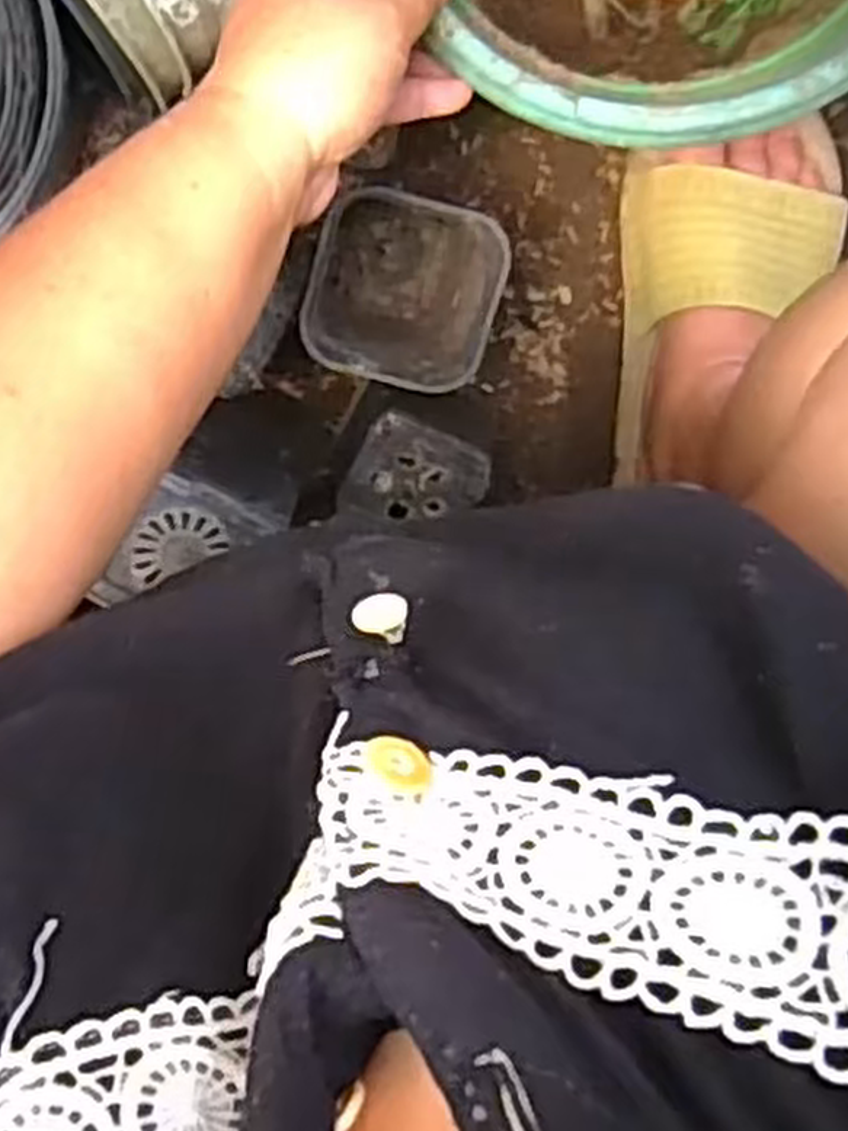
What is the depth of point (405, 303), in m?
0.548
